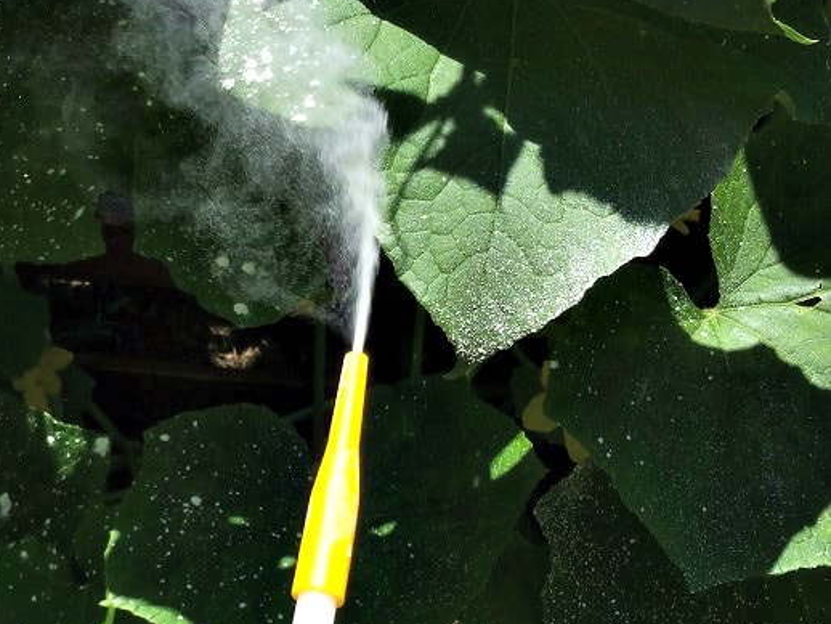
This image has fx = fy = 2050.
What's the range from the camera to the yellow nozzle near x=336, y=493 (millimeters)? Digits only.
428
